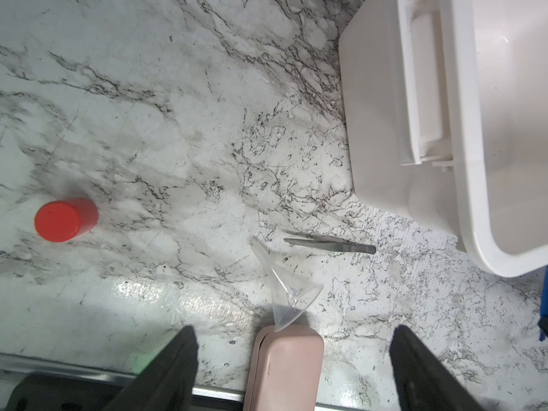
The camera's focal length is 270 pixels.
left or right: which way does the pink case at (288, 353) go to reach the lid at (56, 220)? Answer: left
Which direction in the image, down or up, should the pink case at (288, 353) be moved toward the lid at (56, 220)? Answer: up
